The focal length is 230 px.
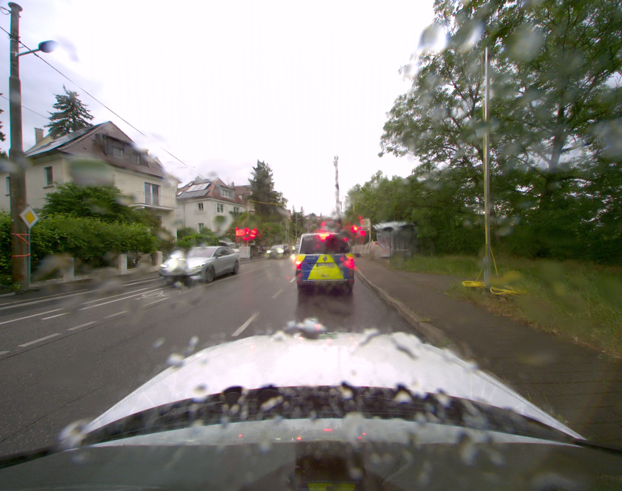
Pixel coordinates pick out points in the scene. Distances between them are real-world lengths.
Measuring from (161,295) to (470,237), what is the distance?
1808 centimetres

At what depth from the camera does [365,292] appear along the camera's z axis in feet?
24.2

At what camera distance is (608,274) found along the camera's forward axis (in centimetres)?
786

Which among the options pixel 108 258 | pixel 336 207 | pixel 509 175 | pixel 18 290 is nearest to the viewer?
pixel 18 290

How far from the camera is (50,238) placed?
878cm

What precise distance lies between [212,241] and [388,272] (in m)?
16.6

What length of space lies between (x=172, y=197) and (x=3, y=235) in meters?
18.0

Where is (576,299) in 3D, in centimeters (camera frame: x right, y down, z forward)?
(460, 96, 410)

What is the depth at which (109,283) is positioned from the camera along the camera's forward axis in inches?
360

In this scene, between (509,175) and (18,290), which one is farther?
(509,175)

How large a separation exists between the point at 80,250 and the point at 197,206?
27.1 meters

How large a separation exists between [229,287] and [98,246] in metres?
7.13

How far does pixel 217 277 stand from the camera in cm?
1024

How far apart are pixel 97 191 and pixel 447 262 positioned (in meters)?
20.6

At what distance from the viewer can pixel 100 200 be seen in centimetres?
1410

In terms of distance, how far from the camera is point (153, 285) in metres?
9.17

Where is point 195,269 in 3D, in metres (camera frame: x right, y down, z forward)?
(-4.81, 1.01, 9.36)

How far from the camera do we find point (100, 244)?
10.5m

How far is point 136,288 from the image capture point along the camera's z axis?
8.49 meters

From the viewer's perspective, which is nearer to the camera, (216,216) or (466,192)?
(466,192)

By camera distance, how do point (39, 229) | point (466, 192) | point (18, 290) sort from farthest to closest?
1. point (466, 192)
2. point (39, 229)
3. point (18, 290)

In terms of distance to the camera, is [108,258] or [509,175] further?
[108,258]

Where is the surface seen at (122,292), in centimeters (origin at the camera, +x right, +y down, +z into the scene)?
(-648, 160, 781)
